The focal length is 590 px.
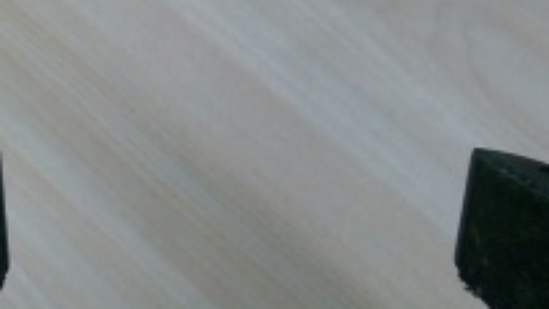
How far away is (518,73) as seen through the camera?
235 millimetres

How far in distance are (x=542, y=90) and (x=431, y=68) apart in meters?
0.041

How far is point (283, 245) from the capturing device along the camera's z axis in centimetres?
21.1

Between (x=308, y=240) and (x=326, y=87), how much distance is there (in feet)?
0.189

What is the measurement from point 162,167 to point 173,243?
2.8 cm

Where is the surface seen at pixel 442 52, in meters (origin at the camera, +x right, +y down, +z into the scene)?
(0.062, -0.039, 0.233)

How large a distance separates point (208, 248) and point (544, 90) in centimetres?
13.8

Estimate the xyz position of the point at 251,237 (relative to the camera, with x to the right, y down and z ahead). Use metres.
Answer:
(-0.009, 0.030, 0.210)

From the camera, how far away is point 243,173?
0.215m

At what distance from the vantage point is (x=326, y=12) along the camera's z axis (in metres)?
0.231

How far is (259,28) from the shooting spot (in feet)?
0.743

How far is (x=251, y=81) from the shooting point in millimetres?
222

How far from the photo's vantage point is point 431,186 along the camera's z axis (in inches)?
8.75

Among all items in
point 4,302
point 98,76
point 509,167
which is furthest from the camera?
point 98,76

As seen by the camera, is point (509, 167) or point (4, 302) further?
point (4, 302)

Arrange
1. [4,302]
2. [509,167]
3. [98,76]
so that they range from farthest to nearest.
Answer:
[98,76] → [4,302] → [509,167]

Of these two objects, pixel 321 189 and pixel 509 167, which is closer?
pixel 509 167

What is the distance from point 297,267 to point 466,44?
0.350 feet

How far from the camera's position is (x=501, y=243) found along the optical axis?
0.312ft

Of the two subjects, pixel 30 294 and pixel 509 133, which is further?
pixel 509 133

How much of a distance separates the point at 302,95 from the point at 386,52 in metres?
0.036

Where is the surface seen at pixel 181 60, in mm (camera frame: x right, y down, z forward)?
(-36, -36, 220)

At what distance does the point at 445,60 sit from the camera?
0.232 m
